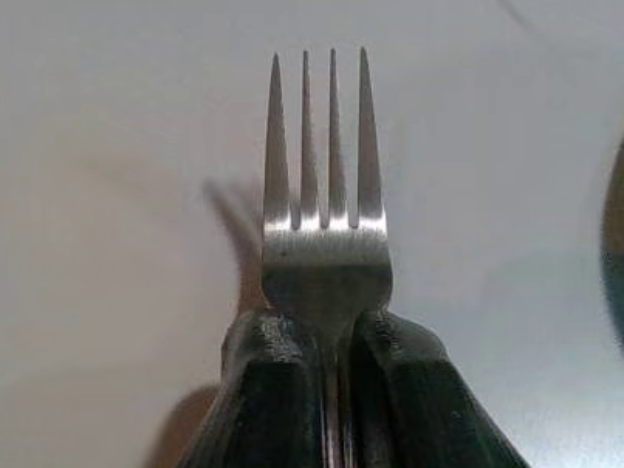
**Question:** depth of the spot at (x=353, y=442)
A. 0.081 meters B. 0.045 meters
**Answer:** A. 0.081 meters

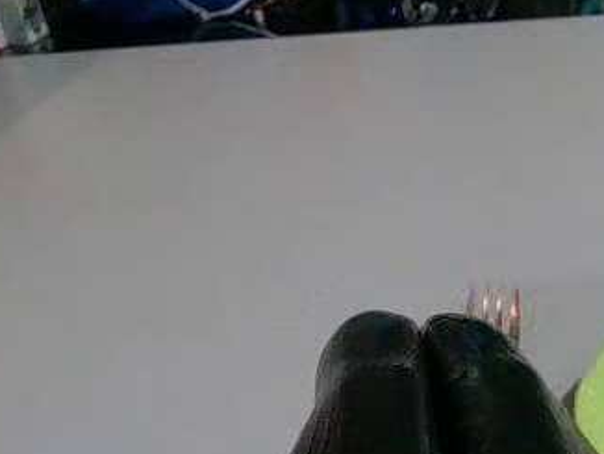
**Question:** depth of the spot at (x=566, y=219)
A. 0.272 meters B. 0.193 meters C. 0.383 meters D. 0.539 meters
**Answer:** C. 0.383 meters

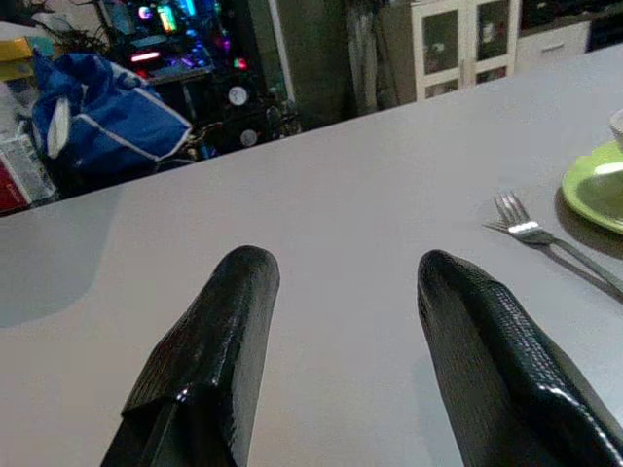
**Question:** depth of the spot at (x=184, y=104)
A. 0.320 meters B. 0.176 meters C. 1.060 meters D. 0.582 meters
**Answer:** C. 1.060 meters

